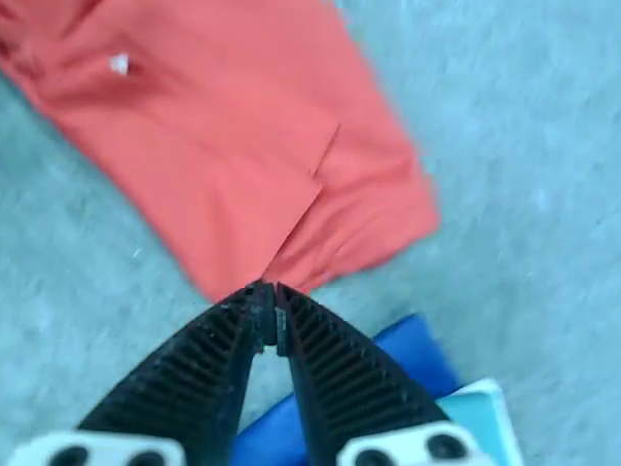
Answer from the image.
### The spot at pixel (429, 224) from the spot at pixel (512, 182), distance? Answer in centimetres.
That's roughly 5.3 cm.

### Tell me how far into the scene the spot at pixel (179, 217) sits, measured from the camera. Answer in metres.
Looks like 0.222 m.

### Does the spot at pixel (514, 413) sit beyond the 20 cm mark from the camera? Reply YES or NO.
YES

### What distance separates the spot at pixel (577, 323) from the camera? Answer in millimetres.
Maybe 297 mm.

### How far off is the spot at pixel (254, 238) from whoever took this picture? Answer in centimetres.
About 23.3 cm from the camera.

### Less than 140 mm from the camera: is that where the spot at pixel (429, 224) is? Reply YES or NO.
NO

